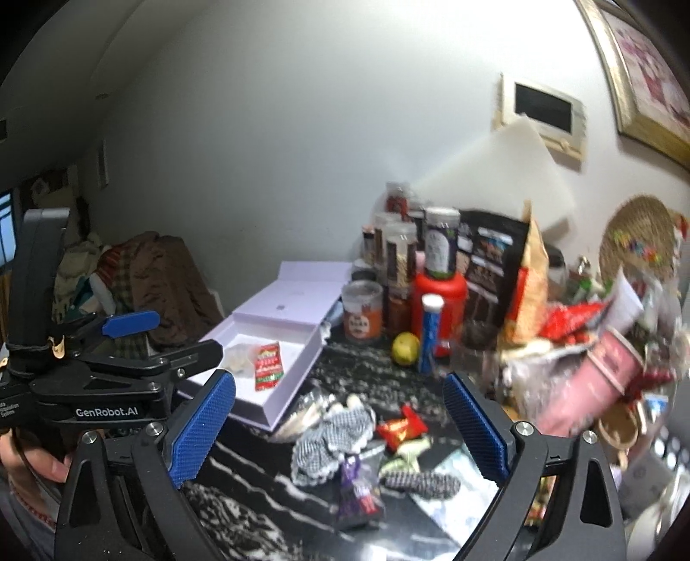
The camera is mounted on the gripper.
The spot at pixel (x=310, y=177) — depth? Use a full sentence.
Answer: Measured from the camera, the spot at pixel (x=310, y=177) is 694 millimetres away.
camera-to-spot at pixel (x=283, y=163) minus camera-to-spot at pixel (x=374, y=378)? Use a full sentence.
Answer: With the spot at pixel (x=374, y=378) set to zero depth, the spot at pixel (x=283, y=163) sits at 249 millimetres.
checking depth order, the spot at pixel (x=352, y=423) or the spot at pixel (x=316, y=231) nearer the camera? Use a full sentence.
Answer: Between the spot at pixel (x=352, y=423) and the spot at pixel (x=316, y=231), the one that comes first in depth is the spot at pixel (x=352, y=423).
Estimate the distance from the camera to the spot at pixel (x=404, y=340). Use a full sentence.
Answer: Seen from the camera, the spot at pixel (x=404, y=340) lies at a depth of 468 millimetres.
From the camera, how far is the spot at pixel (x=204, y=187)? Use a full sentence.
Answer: From where the picture was taken, the spot at pixel (x=204, y=187) is about 874 millimetres away.
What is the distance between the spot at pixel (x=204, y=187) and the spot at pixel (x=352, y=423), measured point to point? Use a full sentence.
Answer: The distance separating the spot at pixel (x=204, y=187) and the spot at pixel (x=352, y=423) is roughly 974 millimetres.
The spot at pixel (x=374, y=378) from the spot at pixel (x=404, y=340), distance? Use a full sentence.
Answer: distance from the spot at pixel (x=374, y=378) to the spot at pixel (x=404, y=340) is roughly 87 millimetres
